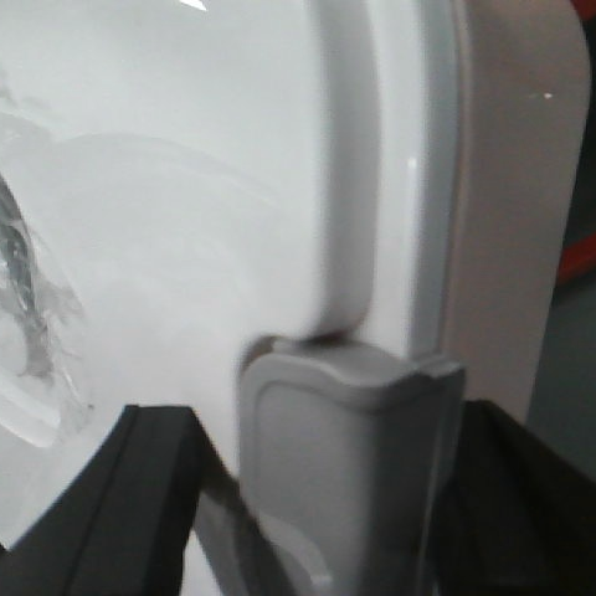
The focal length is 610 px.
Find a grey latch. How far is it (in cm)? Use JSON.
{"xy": [348, 428], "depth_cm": 8.4}
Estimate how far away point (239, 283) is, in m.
0.103
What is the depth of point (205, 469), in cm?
11.1
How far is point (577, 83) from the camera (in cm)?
10.2
